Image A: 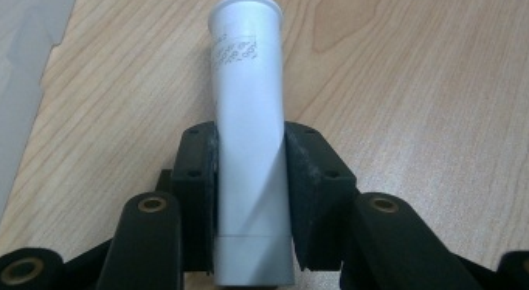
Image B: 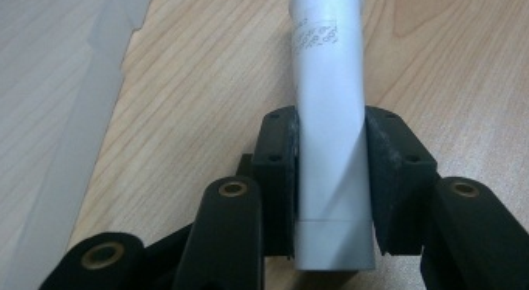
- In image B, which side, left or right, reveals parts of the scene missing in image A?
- left
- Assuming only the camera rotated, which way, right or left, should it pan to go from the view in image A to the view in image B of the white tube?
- left
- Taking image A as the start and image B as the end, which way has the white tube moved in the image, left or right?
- right
